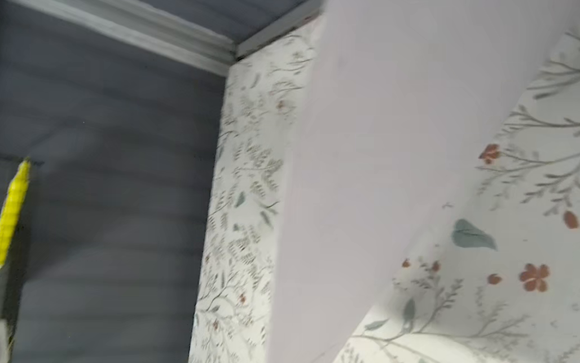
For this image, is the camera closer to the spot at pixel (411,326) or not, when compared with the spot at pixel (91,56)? yes
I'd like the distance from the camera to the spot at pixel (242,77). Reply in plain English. The camera is 60.8 cm from the spot at pixel (242,77).
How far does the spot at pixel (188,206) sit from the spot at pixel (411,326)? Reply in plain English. They're about 48.0 cm apart.
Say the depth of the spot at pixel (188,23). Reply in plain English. Roughly 64.3 cm.
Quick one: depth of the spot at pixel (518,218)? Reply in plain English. 24.7 cm or so.
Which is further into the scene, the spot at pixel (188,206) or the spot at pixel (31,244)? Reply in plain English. Looks like the spot at pixel (188,206).
